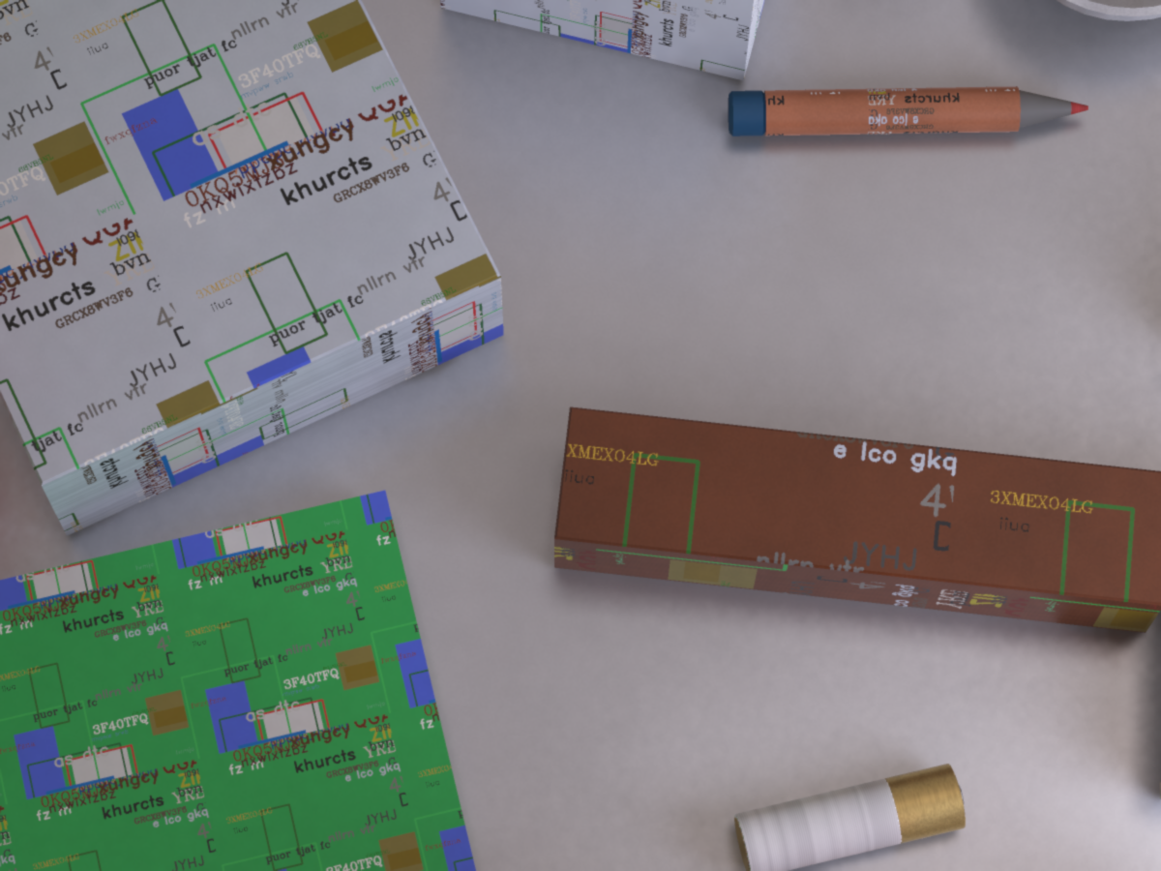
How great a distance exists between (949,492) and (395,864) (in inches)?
8.25

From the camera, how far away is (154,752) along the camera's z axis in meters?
1.151

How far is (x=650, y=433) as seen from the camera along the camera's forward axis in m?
1.161

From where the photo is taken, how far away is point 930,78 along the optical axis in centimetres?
123.6

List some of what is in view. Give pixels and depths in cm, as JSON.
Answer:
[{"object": "battery", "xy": [850, 820], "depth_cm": 114.3}]

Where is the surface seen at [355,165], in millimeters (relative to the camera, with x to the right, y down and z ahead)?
(-71, -85, 1160)

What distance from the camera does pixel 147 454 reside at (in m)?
1.150

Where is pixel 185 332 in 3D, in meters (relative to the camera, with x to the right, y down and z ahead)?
(-0.123, -0.032, 1.144)

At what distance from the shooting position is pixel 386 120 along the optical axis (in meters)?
1.164

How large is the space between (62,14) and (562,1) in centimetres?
16.4

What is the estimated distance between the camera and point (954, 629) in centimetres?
118.2

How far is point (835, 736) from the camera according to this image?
1.172 meters

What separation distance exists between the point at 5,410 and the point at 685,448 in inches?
8.90

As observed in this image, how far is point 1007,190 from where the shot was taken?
1.225m

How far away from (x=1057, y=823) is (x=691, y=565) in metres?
0.142
